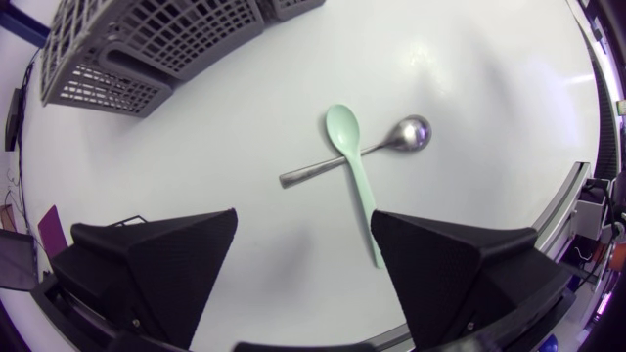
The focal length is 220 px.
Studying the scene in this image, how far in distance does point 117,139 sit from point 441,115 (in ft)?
1.070

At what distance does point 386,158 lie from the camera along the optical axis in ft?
0.546

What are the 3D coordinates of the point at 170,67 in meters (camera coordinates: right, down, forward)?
(-0.106, -0.073, 0.143)

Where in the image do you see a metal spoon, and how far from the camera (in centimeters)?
(411,132), 16.0 centimeters

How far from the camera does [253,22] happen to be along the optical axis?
0.152 meters

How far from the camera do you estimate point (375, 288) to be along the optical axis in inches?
6.67

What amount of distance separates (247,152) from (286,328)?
17.7 cm

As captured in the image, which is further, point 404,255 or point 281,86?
point 281,86

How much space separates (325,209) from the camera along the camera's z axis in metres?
0.170

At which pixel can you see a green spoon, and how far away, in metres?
(353, 167), 0.168 metres

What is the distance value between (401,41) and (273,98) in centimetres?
12.3

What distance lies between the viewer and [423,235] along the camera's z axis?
0.205 feet

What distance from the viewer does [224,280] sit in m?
0.177

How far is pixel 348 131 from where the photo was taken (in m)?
0.167

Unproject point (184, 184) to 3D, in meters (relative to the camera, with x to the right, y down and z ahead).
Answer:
(-0.107, 0.022, 0.177)

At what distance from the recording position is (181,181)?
0.582ft

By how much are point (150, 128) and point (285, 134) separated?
0.137m

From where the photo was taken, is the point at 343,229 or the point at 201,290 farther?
the point at 343,229

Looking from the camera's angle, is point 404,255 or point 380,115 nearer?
point 404,255
